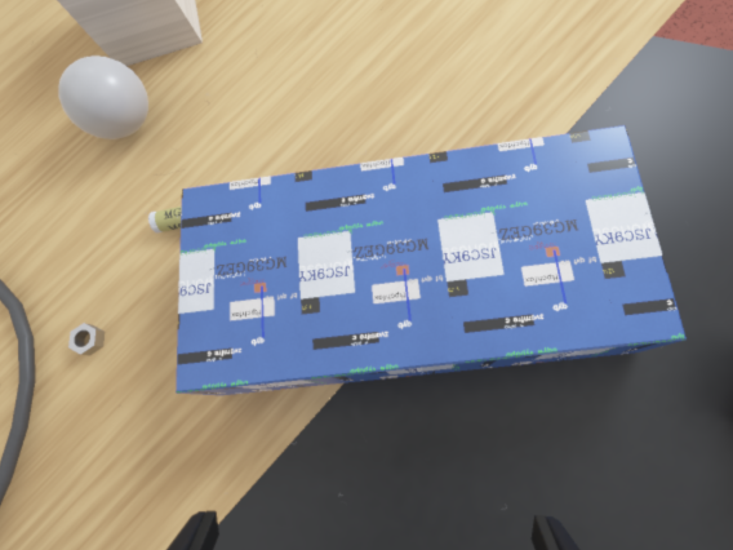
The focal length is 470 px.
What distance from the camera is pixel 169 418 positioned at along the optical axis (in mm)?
213

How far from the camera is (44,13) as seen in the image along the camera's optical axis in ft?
0.961

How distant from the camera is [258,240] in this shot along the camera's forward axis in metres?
0.186

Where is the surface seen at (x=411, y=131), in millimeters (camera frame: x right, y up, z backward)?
(23, 73, -236)

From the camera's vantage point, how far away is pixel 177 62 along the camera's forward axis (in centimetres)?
26.8

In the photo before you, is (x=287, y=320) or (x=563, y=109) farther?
(x=563, y=109)

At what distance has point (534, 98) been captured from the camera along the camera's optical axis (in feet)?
0.758

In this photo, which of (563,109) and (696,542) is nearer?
(696,542)

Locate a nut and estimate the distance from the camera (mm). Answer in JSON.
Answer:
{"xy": [80, 337], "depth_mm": 226}

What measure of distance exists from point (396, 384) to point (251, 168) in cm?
13.2

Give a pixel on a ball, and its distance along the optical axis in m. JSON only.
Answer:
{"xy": [103, 97], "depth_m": 0.225}

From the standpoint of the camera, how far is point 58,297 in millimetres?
237

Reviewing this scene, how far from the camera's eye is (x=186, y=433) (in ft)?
0.689

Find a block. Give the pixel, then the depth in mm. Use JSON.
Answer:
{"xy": [130, 7], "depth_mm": 238}

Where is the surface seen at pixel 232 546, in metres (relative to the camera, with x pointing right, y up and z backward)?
(-0.055, -0.112, -0.195)

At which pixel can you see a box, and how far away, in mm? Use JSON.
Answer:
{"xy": [421, 266], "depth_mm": 174}

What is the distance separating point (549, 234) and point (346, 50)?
157mm

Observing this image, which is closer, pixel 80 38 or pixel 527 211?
pixel 527 211

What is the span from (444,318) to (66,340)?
18.6 centimetres

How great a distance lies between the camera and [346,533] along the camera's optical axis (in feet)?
0.624

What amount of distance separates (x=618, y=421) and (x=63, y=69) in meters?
0.346
